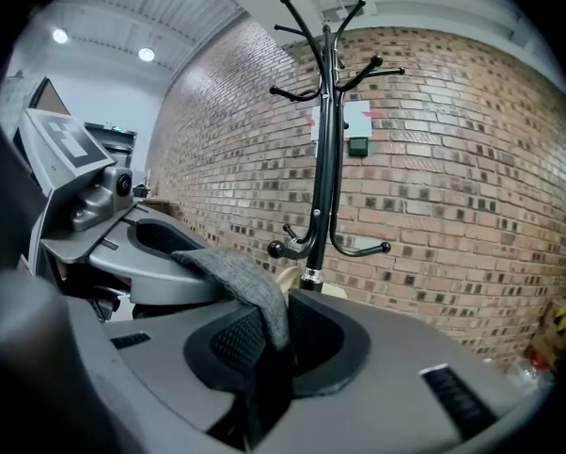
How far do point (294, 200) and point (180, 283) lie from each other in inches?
26.11

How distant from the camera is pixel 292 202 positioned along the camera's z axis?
0.710 meters

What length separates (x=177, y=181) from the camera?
1.512 m

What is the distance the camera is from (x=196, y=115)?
1.318 metres

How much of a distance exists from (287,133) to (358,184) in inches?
18.82

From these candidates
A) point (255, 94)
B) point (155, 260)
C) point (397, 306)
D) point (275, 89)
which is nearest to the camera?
point (155, 260)

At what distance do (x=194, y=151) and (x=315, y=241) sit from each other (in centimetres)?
166.4

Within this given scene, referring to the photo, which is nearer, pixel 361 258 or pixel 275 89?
pixel 275 89

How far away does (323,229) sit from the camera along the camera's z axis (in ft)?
0.812

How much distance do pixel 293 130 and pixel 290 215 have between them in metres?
0.467

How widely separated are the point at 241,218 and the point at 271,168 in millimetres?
372

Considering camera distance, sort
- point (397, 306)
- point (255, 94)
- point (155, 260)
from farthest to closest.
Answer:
1. point (255, 94)
2. point (397, 306)
3. point (155, 260)

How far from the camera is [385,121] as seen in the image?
0.449m

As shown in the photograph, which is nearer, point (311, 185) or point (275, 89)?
point (275, 89)

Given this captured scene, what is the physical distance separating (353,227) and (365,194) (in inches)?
5.88

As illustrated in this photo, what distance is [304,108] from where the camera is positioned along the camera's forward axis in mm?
638

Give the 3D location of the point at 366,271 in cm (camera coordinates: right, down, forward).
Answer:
(35.8, 19.5, 54.8)

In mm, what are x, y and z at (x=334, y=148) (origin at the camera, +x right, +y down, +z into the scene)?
(97, -149, 239)

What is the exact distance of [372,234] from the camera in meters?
0.530

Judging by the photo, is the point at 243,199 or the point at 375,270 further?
the point at 243,199

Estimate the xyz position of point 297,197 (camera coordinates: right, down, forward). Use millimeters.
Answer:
(73, -148, 695)

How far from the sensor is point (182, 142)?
4.847 feet

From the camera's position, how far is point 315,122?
0.613 meters
